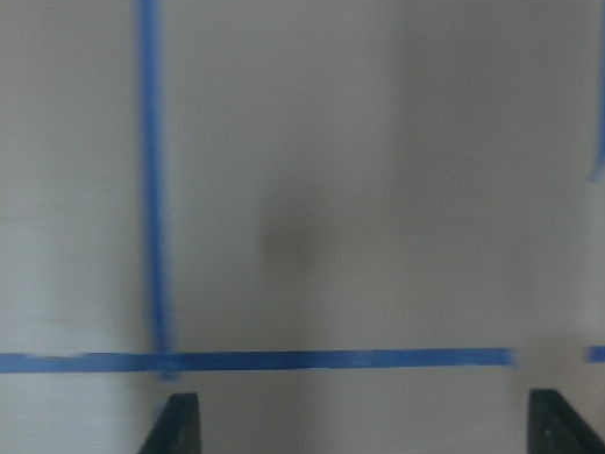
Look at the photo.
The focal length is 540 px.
| lens-to-point at column 406, row 427 distance | 30.6 cm |
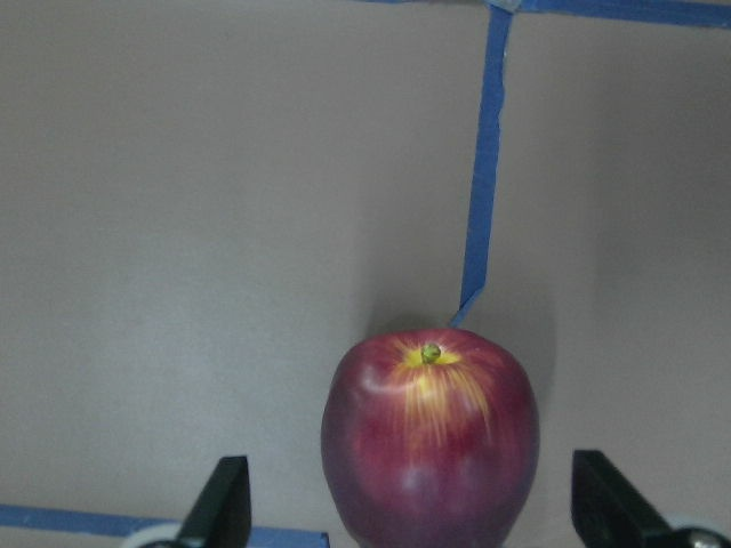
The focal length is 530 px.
| lens-to-point at column 295, row 337 distance | 23.2 cm |
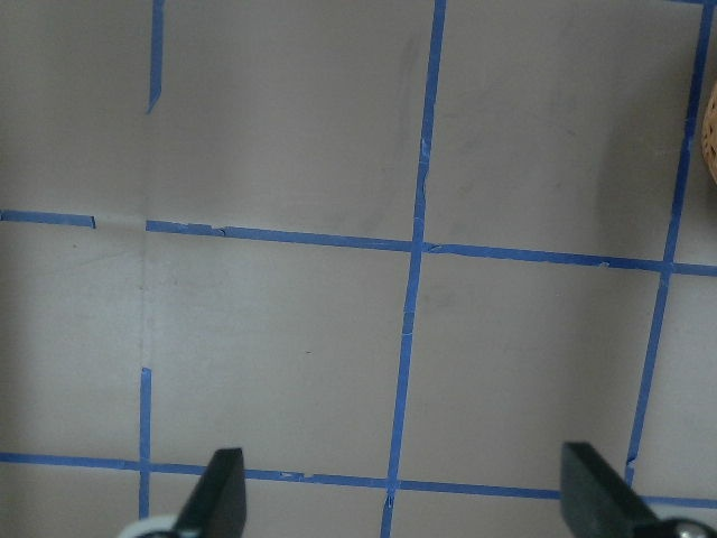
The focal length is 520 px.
| lens-to-point at column 42, row 311 distance | 49.3 cm |
